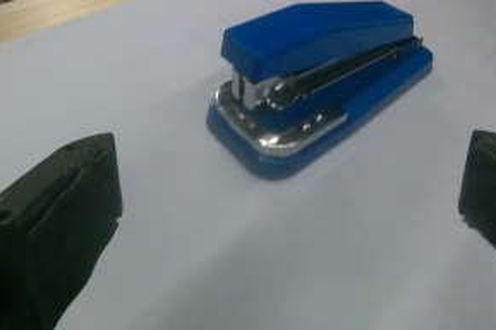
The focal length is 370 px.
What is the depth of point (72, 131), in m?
0.19
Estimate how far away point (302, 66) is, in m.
0.15
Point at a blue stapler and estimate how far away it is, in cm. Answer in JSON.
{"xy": [326, 59], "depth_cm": 16.5}
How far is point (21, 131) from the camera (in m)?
0.18
